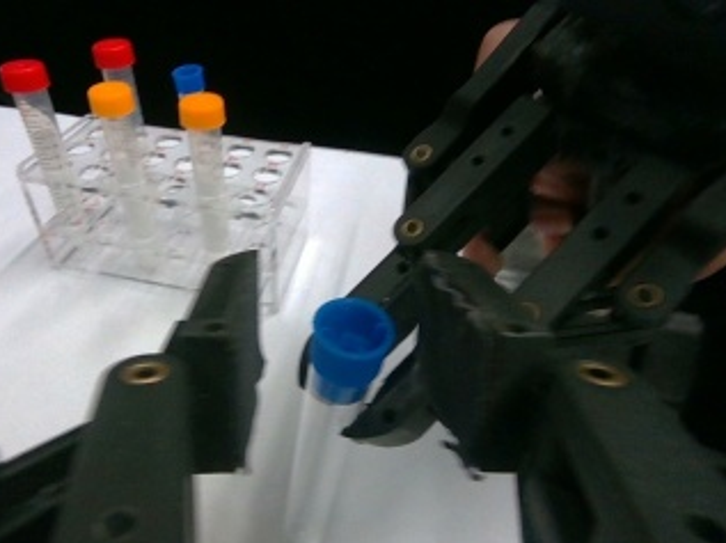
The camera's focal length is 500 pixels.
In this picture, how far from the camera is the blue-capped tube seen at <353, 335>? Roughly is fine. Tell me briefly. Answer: Maybe 0.11 meters.
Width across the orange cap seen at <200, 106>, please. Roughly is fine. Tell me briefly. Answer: 0.02 meters, roughly.
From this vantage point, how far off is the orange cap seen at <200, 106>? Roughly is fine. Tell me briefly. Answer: About 0.23 meters.
